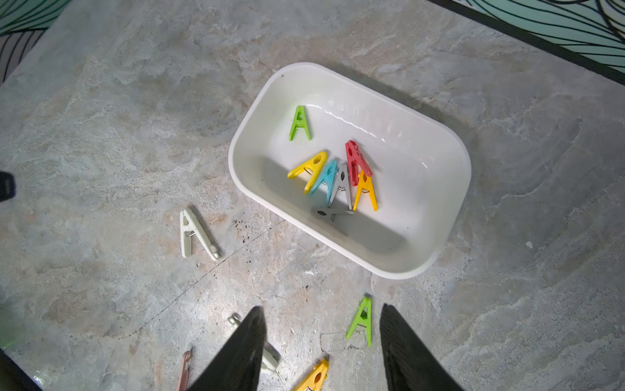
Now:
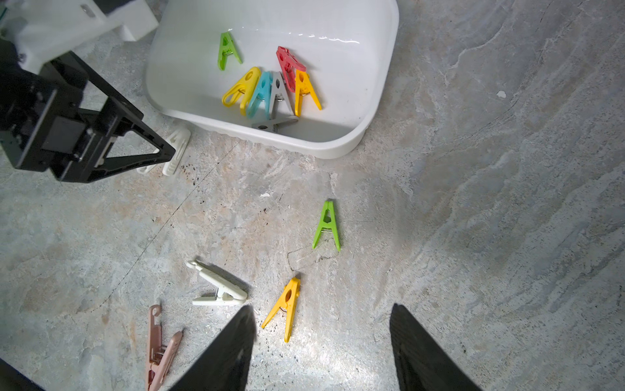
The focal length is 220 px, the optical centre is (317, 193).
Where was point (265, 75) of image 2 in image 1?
[332, 163]
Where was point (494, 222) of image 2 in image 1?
[501, 355]
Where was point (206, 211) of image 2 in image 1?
[251, 271]
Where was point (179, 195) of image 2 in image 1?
[227, 248]
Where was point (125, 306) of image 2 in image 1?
[155, 342]
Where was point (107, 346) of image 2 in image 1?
[131, 378]
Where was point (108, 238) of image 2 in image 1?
[149, 270]
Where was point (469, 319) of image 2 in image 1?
out of view
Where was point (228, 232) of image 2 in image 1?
[268, 298]
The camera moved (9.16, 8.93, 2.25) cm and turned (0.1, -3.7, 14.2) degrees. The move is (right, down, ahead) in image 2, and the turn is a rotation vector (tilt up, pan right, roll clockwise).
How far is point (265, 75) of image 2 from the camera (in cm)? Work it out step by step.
Same point in image 1: (332, 163)
Lens distortion: small, but non-square pixels can throw off triangulation
Estimated depth ≈ 26.7 cm
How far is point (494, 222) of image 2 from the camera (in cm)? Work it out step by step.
Same point in image 1: (501, 355)
Lens distortion: small, but non-square pixels can throw off triangulation
Estimated depth ≈ 21.5 cm
